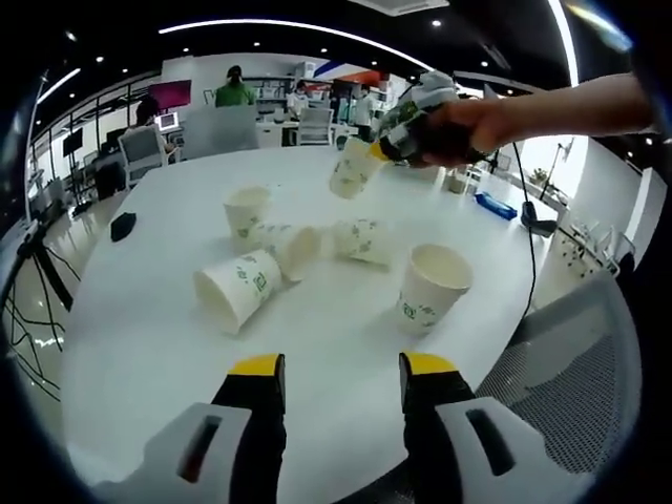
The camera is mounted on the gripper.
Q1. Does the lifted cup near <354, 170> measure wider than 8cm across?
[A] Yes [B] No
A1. B

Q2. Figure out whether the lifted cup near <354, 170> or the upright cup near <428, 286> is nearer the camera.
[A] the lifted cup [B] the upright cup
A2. B

